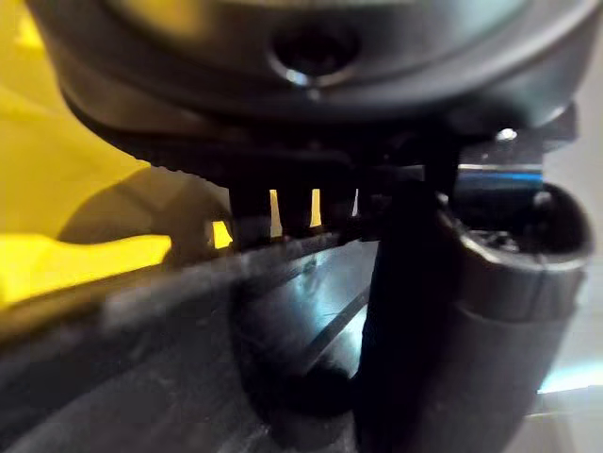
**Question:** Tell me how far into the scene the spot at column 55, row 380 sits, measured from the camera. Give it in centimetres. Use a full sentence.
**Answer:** In this image, the depth of the spot at column 55, row 380 is roughly 4.4 cm.

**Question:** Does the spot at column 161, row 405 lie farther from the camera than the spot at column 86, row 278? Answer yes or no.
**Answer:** No.

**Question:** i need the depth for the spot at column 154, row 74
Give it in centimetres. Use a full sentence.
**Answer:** Along the camera's viewing axis, the spot at column 154, row 74 is 4.2 cm out.

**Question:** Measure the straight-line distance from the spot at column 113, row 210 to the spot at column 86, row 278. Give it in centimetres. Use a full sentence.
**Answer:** distance from the spot at column 113, row 210 to the spot at column 86, row 278 is roughly 2.3 cm

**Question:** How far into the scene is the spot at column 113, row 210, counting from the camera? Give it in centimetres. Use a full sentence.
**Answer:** The spot at column 113, row 210 appears at a camera distance of 9.2 cm.

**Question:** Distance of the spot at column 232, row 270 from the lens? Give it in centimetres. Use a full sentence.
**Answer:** Seen from the camera, the spot at column 232, row 270 lies at a depth of 6.7 cm.

